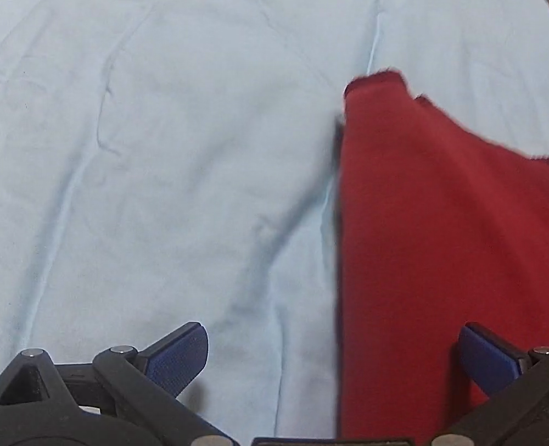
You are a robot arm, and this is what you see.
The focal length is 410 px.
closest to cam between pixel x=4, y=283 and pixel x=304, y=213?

pixel x=4, y=283

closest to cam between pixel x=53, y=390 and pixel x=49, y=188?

pixel x=53, y=390

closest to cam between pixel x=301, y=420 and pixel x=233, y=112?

pixel x=301, y=420

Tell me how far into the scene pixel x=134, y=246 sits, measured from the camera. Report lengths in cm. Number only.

20.3

